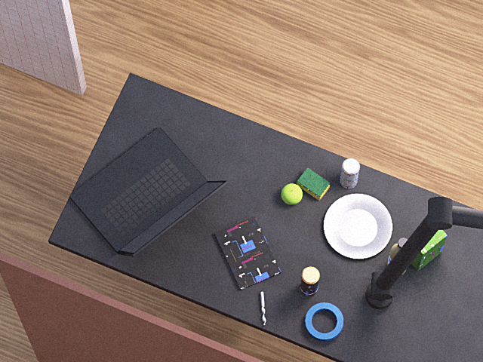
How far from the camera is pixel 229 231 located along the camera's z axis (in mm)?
5354

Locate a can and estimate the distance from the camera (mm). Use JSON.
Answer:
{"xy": [309, 281], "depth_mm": 5171}

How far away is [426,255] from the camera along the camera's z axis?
17.083 feet

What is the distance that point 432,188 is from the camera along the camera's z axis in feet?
20.395

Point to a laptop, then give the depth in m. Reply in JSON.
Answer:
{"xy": [143, 194], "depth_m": 5.394}

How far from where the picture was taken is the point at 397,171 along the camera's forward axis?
20.465 ft

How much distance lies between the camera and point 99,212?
17.630 feet

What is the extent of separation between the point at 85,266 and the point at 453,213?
1911mm

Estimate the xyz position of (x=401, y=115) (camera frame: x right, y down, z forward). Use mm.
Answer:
(568, -235, 6312)

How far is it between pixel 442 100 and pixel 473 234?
41.99 inches

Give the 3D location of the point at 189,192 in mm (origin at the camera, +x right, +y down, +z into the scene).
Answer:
(-157, 36, 5395)

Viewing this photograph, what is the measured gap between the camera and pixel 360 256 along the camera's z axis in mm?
5319

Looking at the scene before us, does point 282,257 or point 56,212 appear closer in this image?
point 282,257

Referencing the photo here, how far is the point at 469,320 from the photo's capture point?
526.9 cm

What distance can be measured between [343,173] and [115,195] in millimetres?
695

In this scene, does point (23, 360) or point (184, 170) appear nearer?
point (184, 170)

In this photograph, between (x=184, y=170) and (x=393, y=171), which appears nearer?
(x=184, y=170)

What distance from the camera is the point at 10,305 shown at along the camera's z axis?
6.069m

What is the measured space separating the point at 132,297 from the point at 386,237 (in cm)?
111.8
